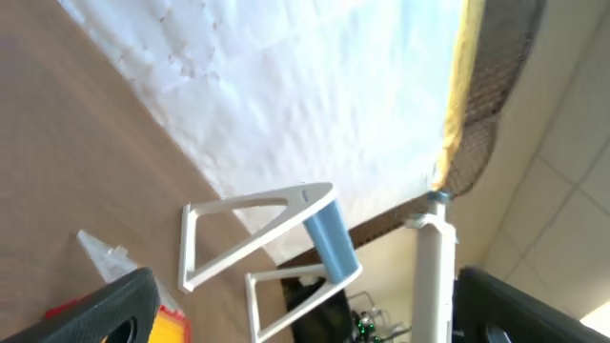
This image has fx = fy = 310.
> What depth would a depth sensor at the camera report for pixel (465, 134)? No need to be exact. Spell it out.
thirty-eight inches
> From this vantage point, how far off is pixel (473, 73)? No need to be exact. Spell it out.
thirty-one inches
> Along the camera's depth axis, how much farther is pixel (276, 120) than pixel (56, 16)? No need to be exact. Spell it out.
eleven inches
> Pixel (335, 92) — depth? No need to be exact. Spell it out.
twenty-eight inches
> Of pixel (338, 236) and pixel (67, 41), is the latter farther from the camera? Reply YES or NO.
NO
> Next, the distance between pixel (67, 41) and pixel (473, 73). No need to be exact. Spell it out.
thirty-four inches
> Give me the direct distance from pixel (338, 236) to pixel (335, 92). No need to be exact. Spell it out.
thirteen inches
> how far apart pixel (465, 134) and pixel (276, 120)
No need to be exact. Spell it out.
twenty-five inches
